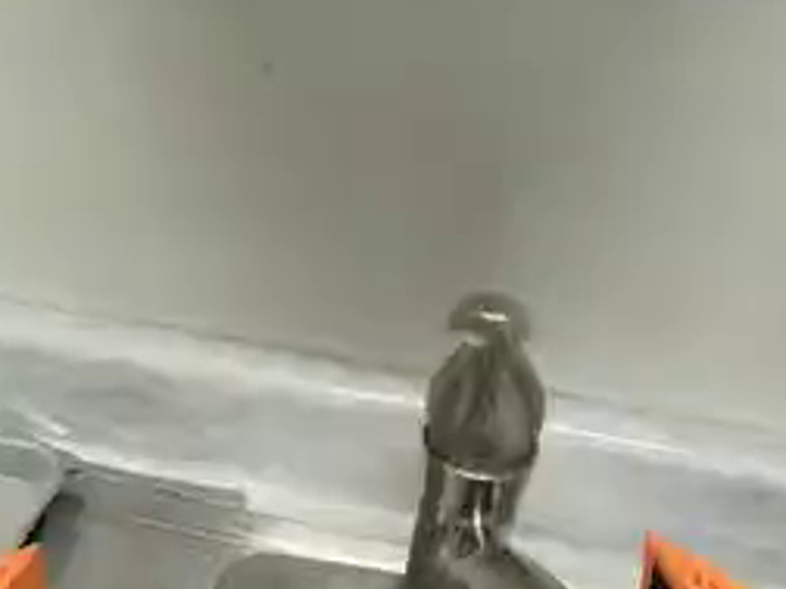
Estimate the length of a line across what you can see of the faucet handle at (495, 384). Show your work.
Physical size ≈ 4.0 cm
Endpoints: (435, 379), (541, 388)
Apparent size = √((541 - 435)² + (388 - 379)²) = 106 px
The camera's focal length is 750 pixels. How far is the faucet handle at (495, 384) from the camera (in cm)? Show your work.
Depth = focal length · physical size / apparent size = 750 · 4.0 / 106 = 28.3 cm
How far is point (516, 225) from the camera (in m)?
0.360
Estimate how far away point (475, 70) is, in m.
0.316
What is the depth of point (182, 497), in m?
0.486
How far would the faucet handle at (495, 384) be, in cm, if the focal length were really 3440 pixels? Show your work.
Depth = focal length · physical size / apparent size = 3440 · 4.0 / 106 = 129.8 cm
